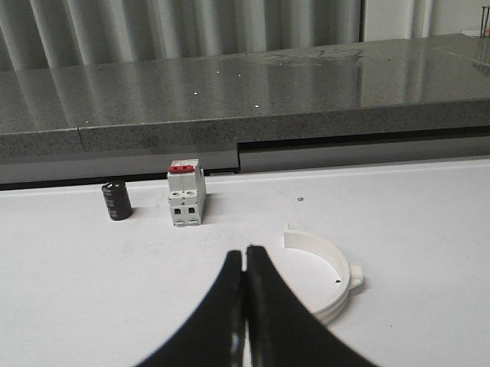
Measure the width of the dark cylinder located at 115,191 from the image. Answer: 2.8 cm or so.
